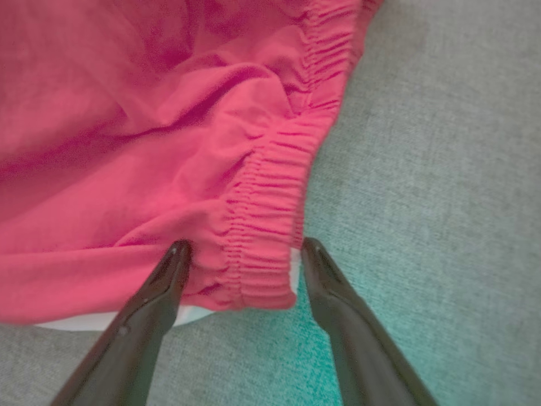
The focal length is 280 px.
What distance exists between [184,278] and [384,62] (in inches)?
5.34

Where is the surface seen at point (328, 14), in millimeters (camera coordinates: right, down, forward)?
(21, -71, 112)

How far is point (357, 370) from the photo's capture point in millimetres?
61

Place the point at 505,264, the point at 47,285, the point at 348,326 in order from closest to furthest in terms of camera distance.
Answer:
the point at 348,326, the point at 47,285, the point at 505,264

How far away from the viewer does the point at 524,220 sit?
123mm

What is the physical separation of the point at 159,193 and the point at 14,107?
0.06m

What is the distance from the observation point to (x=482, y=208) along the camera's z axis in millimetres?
123

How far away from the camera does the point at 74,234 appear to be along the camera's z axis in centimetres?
9.7

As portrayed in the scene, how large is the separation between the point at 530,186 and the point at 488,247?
36 mm

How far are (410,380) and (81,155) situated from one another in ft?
0.42

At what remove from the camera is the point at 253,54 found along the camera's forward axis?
4.65 inches

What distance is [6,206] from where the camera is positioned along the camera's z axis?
100 millimetres

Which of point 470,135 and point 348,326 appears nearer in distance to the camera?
point 348,326

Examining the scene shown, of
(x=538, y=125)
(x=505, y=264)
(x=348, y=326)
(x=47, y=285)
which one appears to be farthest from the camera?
(x=538, y=125)

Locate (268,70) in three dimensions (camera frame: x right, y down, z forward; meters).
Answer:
(-0.001, -0.051, 0.111)

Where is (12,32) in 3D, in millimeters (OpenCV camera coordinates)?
(-87, -59, 87)

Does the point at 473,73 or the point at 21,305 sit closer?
the point at 21,305

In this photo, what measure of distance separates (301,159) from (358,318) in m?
0.05

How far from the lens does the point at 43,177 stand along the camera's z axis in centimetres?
10.3

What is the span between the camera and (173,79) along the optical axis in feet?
0.36

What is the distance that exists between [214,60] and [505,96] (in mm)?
138

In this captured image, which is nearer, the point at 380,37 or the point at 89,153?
the point at 89,153

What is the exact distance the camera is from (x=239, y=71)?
0.358ft
